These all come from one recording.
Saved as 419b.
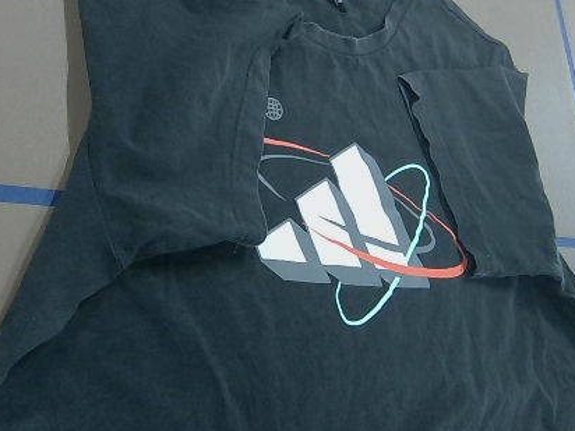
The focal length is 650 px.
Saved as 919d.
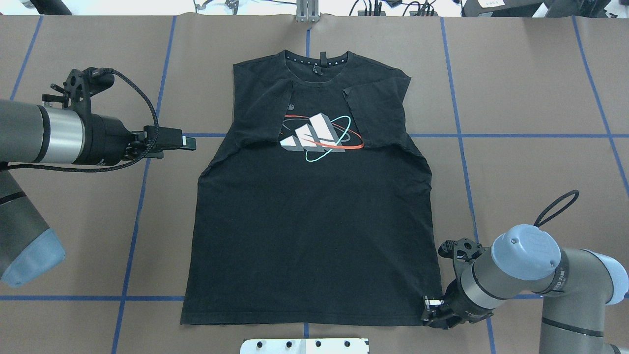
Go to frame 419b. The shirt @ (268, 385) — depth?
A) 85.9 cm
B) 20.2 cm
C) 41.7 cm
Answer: C
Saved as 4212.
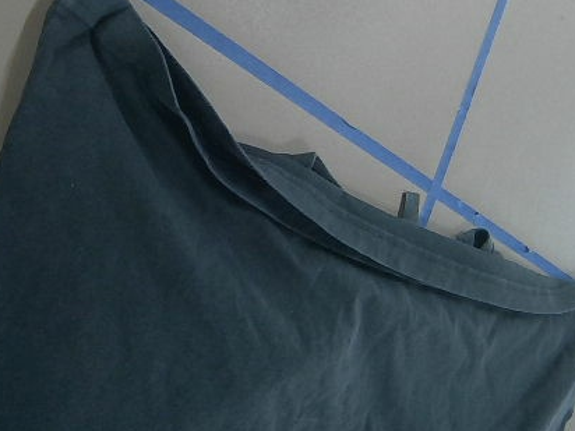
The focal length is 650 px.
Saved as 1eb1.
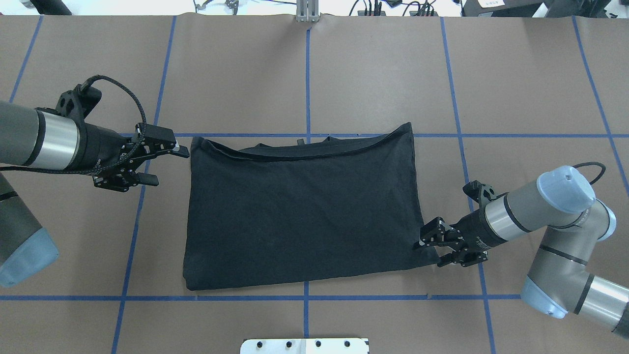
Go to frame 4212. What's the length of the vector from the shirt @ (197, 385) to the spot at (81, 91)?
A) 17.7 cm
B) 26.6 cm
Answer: A
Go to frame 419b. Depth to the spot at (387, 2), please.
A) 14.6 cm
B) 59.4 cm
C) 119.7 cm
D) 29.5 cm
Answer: B
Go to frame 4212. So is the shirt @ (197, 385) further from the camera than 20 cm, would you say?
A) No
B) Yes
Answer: B
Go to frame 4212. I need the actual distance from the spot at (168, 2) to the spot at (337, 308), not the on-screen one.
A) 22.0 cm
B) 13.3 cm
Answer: A
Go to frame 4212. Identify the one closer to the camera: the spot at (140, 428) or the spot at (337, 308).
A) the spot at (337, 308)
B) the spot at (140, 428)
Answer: B
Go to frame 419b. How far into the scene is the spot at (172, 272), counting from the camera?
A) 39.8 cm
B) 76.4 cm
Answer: A
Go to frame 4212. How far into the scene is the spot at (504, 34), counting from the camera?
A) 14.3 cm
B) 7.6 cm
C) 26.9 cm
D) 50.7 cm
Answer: D
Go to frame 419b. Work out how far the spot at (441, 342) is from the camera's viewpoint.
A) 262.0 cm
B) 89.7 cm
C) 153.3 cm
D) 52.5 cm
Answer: D
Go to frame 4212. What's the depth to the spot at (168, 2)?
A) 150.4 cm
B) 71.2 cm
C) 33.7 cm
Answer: C
